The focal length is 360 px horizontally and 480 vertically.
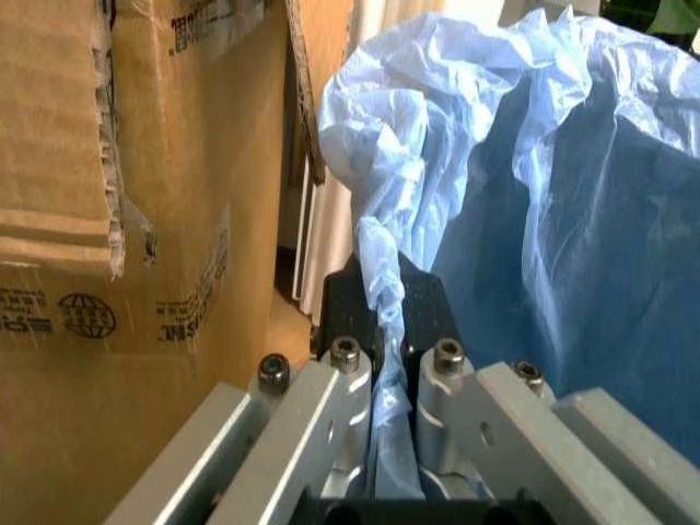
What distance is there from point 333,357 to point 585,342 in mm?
191

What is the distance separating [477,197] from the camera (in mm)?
172

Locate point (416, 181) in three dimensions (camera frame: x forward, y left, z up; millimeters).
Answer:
(108, -21, 19)

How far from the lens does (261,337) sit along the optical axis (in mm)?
487

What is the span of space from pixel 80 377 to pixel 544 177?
10.56 inches

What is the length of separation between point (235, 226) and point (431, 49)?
19.3cm

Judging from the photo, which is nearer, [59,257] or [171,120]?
[59,257]

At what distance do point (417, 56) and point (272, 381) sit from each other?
0.089 meters

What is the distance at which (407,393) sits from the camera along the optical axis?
0.098 meters

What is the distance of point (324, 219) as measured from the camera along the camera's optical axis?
0.535 m

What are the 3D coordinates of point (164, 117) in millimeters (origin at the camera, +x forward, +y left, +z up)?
(144, 75, 45)

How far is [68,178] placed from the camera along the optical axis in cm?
11.2

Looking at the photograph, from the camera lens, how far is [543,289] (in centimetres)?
20.1

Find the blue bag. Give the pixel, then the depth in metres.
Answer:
[547, 220], 0.184 metres

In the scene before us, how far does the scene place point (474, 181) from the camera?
0.167m

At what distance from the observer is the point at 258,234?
14.58 inches

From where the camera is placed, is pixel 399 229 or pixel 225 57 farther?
pixel 225 57
